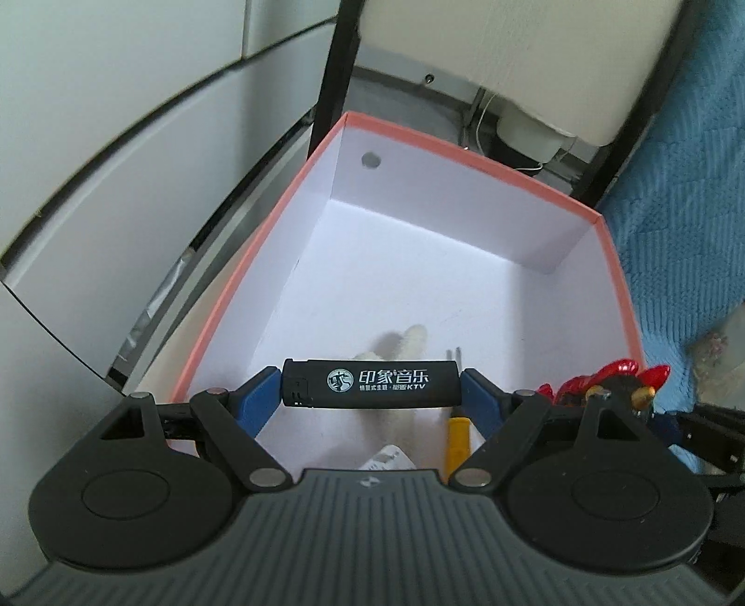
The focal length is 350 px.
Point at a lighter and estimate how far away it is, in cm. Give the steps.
Pixel: (373, 383)
Endpoints: (370, 360), (370, 409)
Apparent size = 409 - 360 = 49 px
Physical size: about 2.0 cm
Depth = focal length * physical size / apparent size = 350 * 2.0 / 49 = 14.3 cm
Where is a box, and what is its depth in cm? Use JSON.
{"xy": [619, 299], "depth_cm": 26.6}
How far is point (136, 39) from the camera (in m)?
0.173
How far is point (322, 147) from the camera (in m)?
0.278
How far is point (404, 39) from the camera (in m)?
0.286
